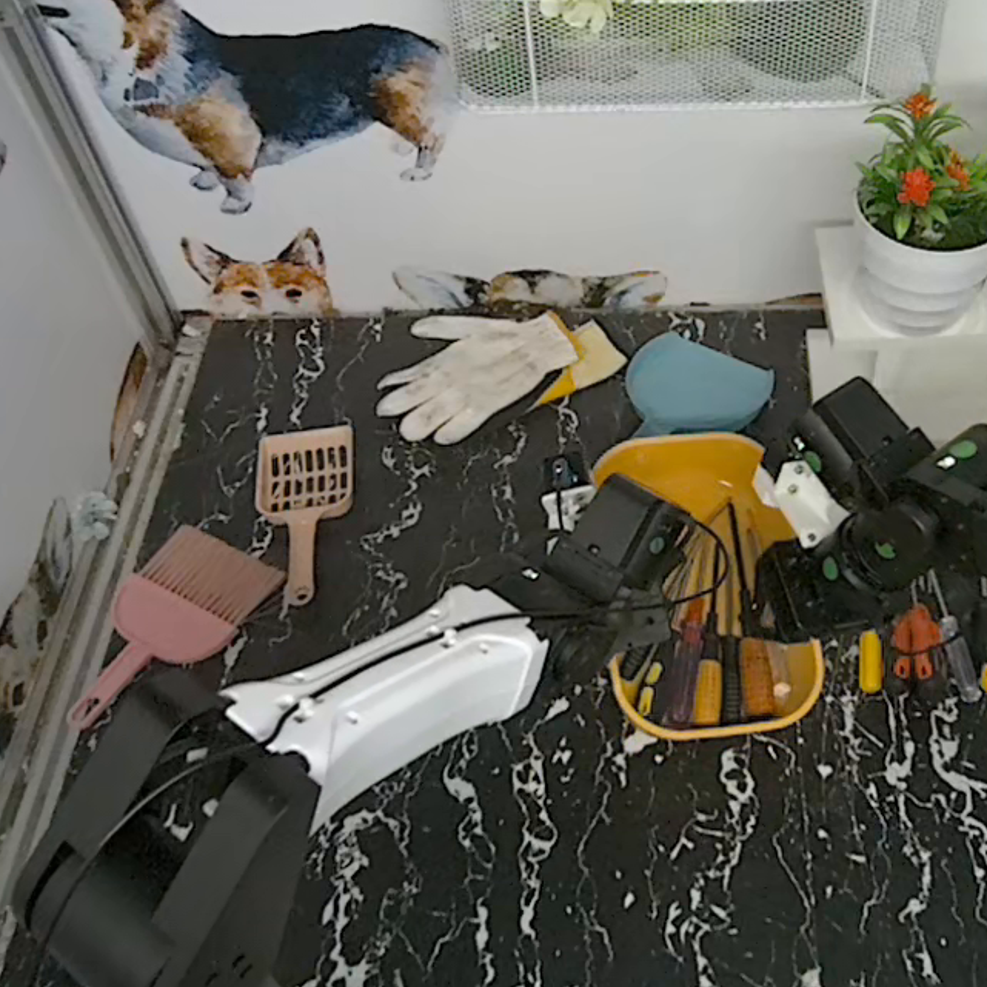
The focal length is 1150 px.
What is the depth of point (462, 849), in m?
0.88
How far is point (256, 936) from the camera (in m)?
0.47
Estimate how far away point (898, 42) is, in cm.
101.4
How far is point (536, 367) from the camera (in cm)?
117.6
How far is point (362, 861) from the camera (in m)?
0.87
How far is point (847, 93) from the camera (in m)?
0.93
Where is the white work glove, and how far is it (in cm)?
(444, 394), 113.9 cm
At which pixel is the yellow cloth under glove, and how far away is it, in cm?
(593, 354), 119.3 cm
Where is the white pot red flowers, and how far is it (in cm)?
(910, 287), 94.6 cm
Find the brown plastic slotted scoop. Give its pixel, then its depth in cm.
(302, 478), 110.5 cm
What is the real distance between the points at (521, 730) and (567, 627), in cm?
33.8
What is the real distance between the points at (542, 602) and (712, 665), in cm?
30.8
